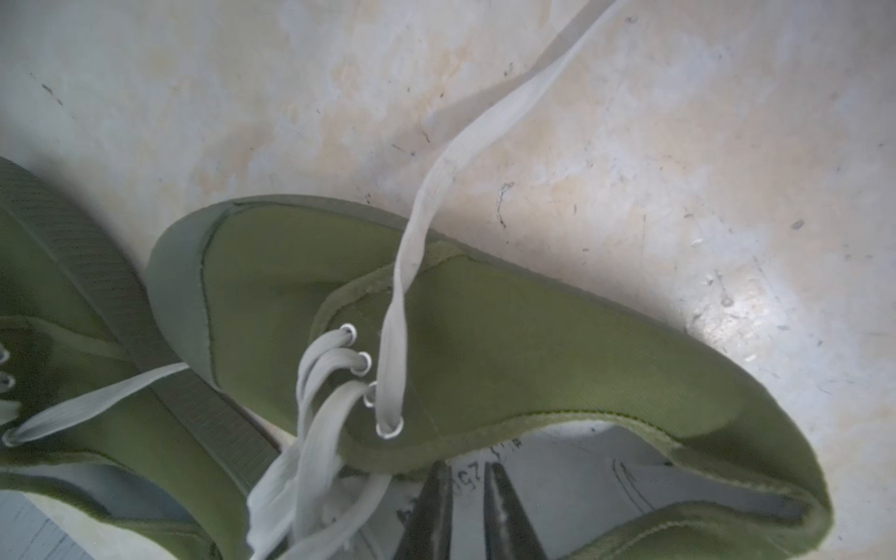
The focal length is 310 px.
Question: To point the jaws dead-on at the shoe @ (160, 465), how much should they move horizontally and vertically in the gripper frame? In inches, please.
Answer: The alignment correction needed for the shoe @ (160, 465) in the gripper's own frame is 6.2 inches to the left and 2.4 inches down.

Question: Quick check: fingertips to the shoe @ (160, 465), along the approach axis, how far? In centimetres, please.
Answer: Ignoring sideways offset, the shoe @ (160, 465) is ahead of the fingertips along the gripper's axis by 4.7 centimetres.

